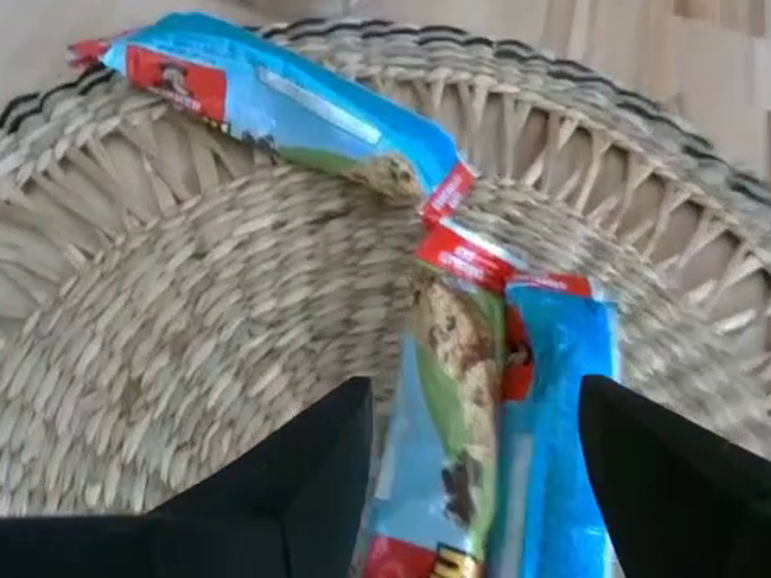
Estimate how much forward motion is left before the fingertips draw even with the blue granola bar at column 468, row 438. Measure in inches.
About 1.1 inches.
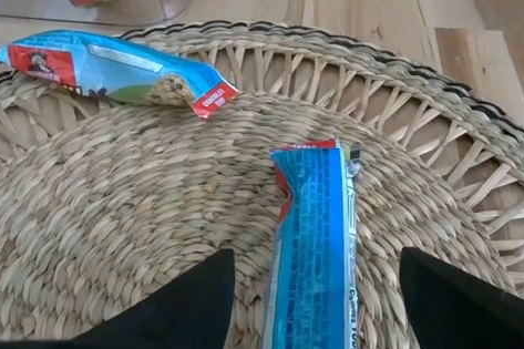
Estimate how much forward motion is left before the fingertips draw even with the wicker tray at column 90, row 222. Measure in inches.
About 2.0 inches.
